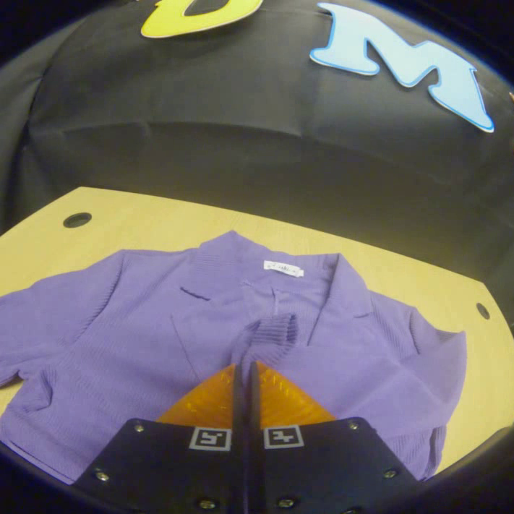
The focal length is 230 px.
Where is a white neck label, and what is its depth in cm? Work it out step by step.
Pixel: (283, 268)
Edge pixels: (263, 263), (303, 273)
Span in the image = sqrt((303 - 263)^2 + (273 - 263)^2) = 41 px
Physical span ≈ 5.3 cm
Distance from the camera = focal length * physical span / span in the image = 230 * 5.3 / 41 = 29.7 cm
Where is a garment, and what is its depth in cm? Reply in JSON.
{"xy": [127, 340], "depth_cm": 17.4}
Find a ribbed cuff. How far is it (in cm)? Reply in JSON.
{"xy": [272, 338], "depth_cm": 17.6}
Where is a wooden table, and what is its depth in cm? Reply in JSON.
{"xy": [431, 289], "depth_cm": 31.6}
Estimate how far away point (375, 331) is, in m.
0.220
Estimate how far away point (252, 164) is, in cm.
34.8
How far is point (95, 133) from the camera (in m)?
0.336
